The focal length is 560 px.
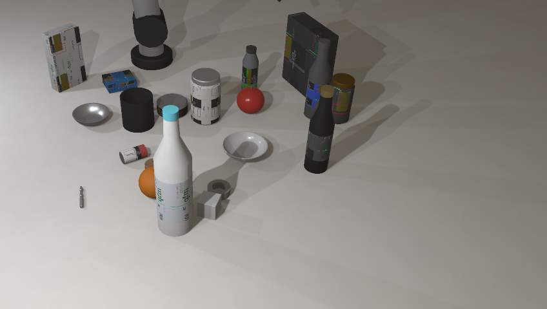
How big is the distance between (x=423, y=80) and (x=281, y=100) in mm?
490

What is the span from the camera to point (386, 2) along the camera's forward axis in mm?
2297

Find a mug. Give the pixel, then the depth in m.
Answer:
(139, 112), 1.445 m

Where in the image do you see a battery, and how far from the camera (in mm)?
[133,154], 1368 mm

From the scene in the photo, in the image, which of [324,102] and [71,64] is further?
[71,64]

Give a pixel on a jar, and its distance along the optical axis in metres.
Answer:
[205,96], 1.467 metres

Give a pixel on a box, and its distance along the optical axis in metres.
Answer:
[64,56], 1.562 metres

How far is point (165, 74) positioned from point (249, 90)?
12.74 inches

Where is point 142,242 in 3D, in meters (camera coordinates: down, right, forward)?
(0.185, -0.274, 1.183)

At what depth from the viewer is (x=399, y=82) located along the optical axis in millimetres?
1795

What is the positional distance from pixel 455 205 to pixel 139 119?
2.680 ft

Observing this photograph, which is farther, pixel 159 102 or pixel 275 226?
pixel 159 102

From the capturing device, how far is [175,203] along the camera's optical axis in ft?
3.75

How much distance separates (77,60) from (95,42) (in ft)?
0.88

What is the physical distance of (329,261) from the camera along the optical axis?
1181 millimetres

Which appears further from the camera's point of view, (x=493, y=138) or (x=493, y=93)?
(x=493, y=93)

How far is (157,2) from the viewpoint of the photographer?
5.425 ft

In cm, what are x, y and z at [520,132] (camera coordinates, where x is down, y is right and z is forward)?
(-6.4, 71.1, 161.9)

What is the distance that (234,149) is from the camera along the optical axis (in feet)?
4.75

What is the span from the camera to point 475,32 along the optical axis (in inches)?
84.04

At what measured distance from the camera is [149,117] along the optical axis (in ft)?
4.84
